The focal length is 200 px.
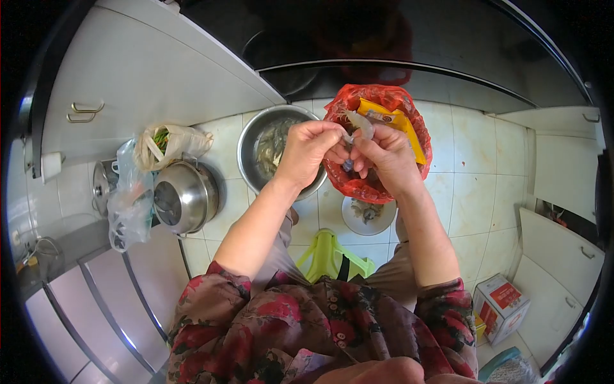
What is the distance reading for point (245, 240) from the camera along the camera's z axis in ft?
0.97

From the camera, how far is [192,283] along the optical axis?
0.816 feet

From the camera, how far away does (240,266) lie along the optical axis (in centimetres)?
30.2

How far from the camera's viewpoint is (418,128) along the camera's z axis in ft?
1.34

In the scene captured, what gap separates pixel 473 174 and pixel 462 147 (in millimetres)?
140

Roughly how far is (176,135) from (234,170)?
321 millimetres

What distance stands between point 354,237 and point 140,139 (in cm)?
93.6

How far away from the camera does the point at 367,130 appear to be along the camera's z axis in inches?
9.82

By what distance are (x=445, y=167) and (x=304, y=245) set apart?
0.68m

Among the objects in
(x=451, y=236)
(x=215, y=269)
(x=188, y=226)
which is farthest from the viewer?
(x=451, y=236)

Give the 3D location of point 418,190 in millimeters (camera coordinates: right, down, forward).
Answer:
(151, -13, 244)

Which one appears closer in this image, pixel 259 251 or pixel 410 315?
pixel 410 315

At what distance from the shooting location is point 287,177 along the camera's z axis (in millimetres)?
268

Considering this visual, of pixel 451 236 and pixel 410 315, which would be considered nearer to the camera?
pixel 410 315

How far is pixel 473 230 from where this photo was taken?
2.270 ft

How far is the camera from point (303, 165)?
0.26 m

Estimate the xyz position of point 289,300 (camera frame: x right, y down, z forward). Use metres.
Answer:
(-0.033, 0.163, 0.289)

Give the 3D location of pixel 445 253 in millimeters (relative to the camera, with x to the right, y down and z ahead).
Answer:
(217, 87, 253)

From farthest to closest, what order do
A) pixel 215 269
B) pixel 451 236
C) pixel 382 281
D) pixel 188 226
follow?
1. pixel 451 236
2. pixel 188 226
3. pixel 382 281
4. pixel 215 269

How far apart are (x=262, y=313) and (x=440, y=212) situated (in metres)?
0.79

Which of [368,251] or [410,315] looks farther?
[368,251]

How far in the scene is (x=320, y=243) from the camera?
0.71 metres

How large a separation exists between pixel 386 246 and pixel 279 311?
64.7 centimetres
